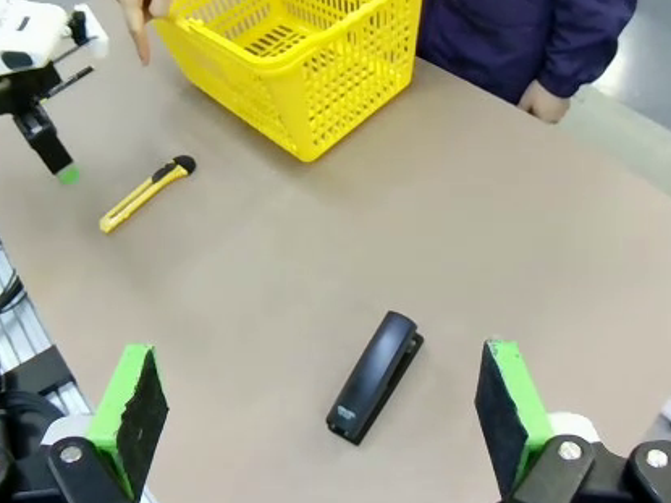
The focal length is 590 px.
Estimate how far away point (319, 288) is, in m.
0.591
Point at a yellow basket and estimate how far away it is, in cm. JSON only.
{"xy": [286, 13], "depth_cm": 90.0}
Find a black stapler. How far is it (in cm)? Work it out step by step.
Position in the image: (377, 374)
Edges: (339, 436), (410, 318)
Size in the image = sqrt((410 - 339)^2 + (436 - 318)^2) = 138 px
Actual size: about 11.8 cm
Distance from the camera = focal length * actual size / size in the image = 590 * 11.8 / 138 = 50.4 cm
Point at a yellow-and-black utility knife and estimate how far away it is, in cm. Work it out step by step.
Position in the image: (147, 194)
Edges: (100, 226), (192, 158)
Size in the image = sqrt((192 - 100)^2 + (226 - 158)^2) = 114 px
Actual size: about 14.5 cm
Distance from the camera = focal length * actual size / size in the image = 590 * 14.5 / 114 = 75.0 cm
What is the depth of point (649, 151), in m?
1.677
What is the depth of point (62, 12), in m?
0.509
